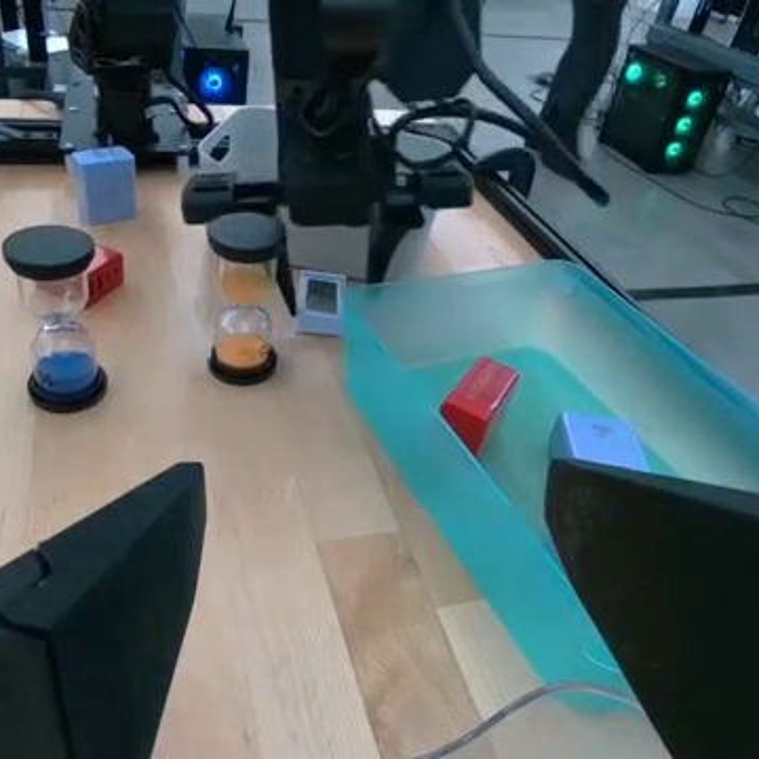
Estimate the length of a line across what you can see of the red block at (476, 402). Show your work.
Physical size ≈ 2.7 cm
Opposite edges: (452, 390), (498, 413)
Size in the image = sqrt((498 - 452)^2 + (413 - 390)^2) = 51 px
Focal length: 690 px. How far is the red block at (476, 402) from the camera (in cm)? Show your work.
Distance from the camera = focal length * physical size / size in the image = 690 * 2.7 / 51 = 36.5 cm
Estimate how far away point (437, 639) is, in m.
0.315
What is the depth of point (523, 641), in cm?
31.0
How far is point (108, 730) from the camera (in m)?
0.070
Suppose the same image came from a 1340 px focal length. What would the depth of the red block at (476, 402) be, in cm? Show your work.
Distance from the camera = focal length * physical size / size in the image = 1340 * 2.7 / 51 = 70.9 cm
